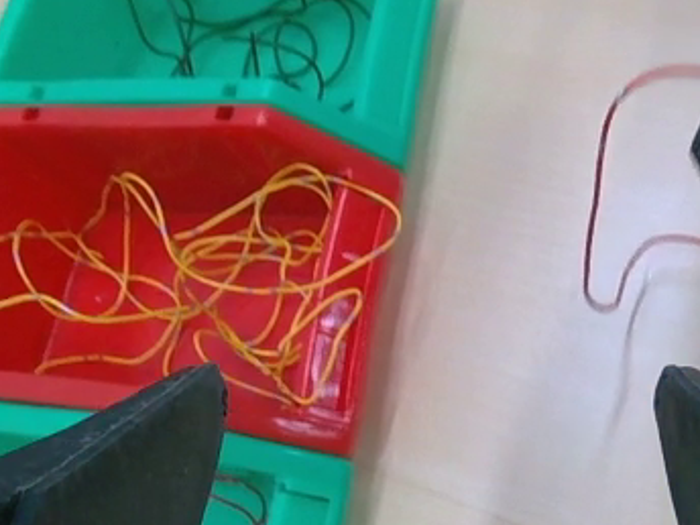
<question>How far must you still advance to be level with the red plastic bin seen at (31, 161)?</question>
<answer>0.179 m</answer>
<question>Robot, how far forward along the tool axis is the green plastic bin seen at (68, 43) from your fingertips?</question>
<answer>0.243 m</answer>
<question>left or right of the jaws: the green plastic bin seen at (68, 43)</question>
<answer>left</answer>
